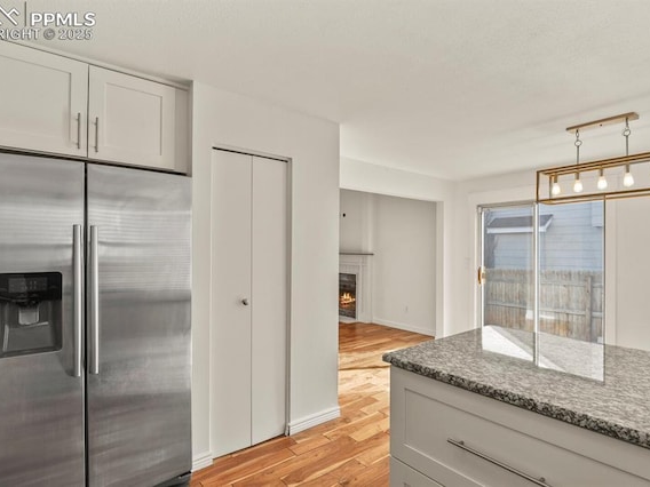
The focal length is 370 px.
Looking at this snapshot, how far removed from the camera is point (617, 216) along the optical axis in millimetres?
3981

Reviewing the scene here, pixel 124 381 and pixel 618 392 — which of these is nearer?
pixel 618 392

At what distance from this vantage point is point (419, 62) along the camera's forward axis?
200 centimetres

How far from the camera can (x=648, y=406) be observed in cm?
105

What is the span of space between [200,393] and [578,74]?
287 cm

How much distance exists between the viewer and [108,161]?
2044 millimetres

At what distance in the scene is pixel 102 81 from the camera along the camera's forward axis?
6.58 feet

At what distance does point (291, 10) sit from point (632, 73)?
6.29 feet

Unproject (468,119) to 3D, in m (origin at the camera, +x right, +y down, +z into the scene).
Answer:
(1.10, -0.95, 2.89)

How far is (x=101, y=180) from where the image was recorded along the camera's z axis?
71.4 inches

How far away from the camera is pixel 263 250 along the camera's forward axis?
103 inches

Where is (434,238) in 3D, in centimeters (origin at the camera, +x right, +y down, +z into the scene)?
(173, -8, 599)

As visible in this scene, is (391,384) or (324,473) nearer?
(391,384)

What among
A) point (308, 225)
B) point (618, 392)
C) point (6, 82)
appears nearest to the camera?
point (618, 392)

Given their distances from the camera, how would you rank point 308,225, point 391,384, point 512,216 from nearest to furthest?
point 391,384
point 308,225
point 512,216

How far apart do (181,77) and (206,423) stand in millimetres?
2098

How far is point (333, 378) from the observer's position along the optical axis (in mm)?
2982

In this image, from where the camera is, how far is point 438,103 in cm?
258

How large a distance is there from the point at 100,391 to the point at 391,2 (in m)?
2.18

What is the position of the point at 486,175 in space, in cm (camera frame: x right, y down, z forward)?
(216, -91, 504)

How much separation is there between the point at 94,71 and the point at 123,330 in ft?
4.54

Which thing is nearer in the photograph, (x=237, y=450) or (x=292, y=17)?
(x=292, y=17)

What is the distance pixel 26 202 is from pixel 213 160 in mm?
1030
